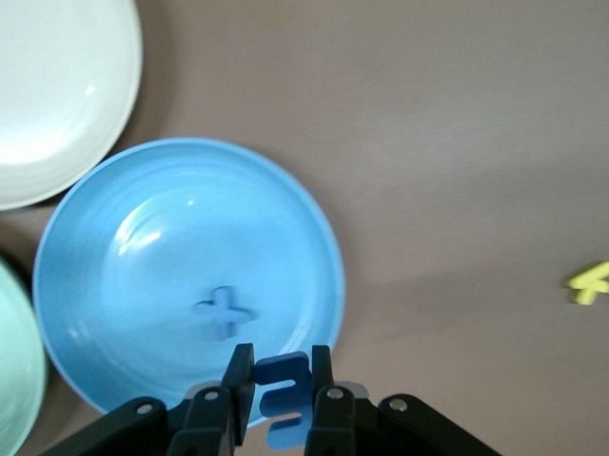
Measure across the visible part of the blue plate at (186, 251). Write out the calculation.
True size ≈ 19.5 cm
Edge pixels: (39, 320), (322, 212)
Size in the image = √((322 - 39)² + (320 - 212)²) = 303 px
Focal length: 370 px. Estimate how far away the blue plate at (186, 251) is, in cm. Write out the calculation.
Distance = focal length · true size / size in the image = 370 · 19.5 / 303 = 23.8 cm
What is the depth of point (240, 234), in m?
0.259
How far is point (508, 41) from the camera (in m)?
0.261
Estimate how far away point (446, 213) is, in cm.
26.9
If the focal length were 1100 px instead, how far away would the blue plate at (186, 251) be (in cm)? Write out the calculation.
Distance = focal length · true size / size in the image = 1100 · 19.5 / 303 = 70.8 cm
